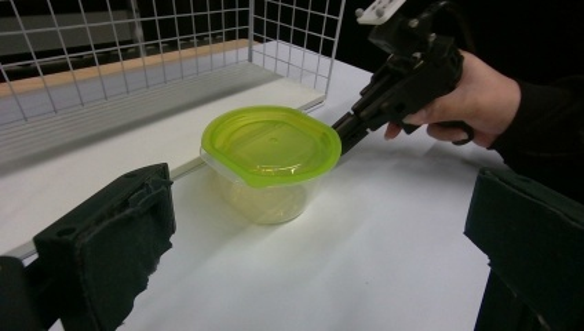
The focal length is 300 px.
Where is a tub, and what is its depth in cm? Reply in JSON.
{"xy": [272, 162], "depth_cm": 21.3}
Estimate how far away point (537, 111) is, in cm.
26.9
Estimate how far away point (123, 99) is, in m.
0.344
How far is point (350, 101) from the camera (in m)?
0.447
